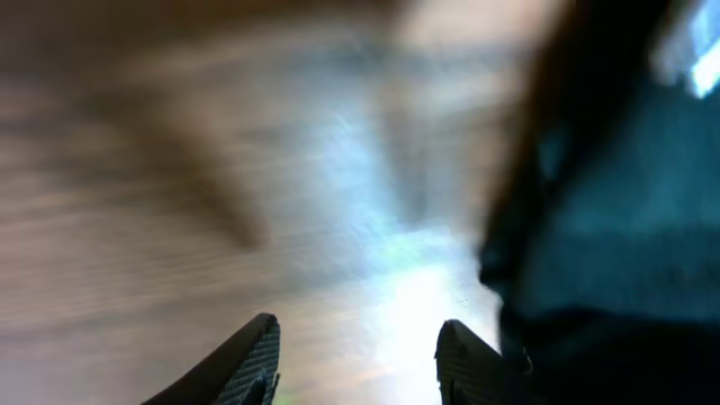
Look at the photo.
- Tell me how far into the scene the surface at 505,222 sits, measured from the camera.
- 10.3 cm or so.
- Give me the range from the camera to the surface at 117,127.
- 7.0 cm from the camera.
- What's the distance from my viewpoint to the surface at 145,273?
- That's 10.3 cm.
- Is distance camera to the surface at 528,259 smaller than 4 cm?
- No.
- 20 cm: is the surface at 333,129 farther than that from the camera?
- No.
